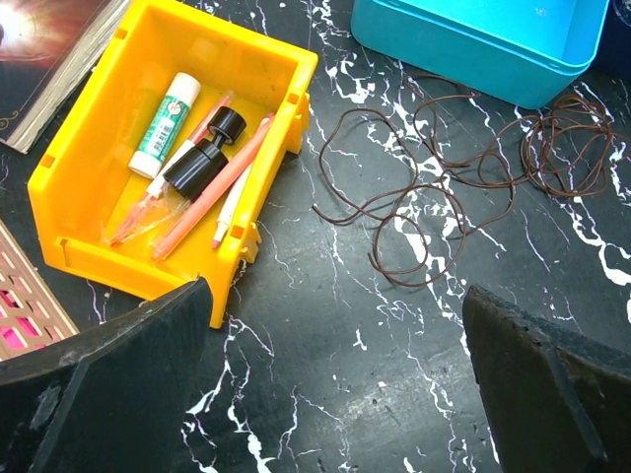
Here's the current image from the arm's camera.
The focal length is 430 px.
**Is it pixel (169, 428) or pixel (279, 51) that's farther from the camera?**
Pixel (279, 51).

**Depth to pixel (415, 403), please.**
30.1 cm.

**What is the distance between the camera and pixel (573, 219)?**
33.4 cm.

